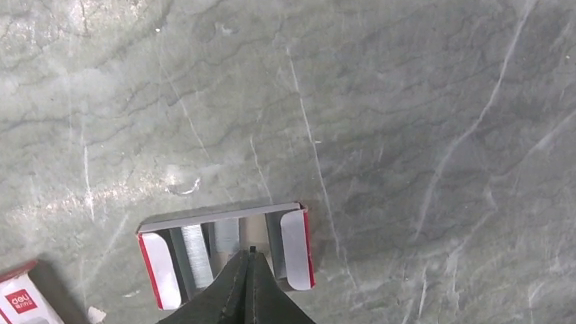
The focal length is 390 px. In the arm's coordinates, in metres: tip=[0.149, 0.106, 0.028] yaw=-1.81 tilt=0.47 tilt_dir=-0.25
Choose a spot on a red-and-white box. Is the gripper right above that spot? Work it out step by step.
Red-and-white box: at (8, 300)
Where the gripper would land: (251, 234)
Gap right in the image ≈ -0.103 m
Gap up in the image ≈ -0.024 m
Image right, in the arm's axes = (cos(yaw), sin(yaw)) = (cos(-1.81), sin(-1.81)) = (-0.237, -0.972)
Image up, in the arm's axes = (-sin(yaw), cos(yaw)) = (0.972, -0.237)
Move = gap right × image right + gap up × image up = -0.103 × (-0.237, -0.972) + (-0.024) × (0.972, -0.237) = (0.001, 0.106) m
Goal = tip + move = (0.149, 0.106) + (0.001, 0.106) = (0.150, 0.212) m
Distance to move = √(0.001² + 0.106²) = 0.106 m
Lined up (within 0.02 m)? 0.106 ≥ 0.02, so no
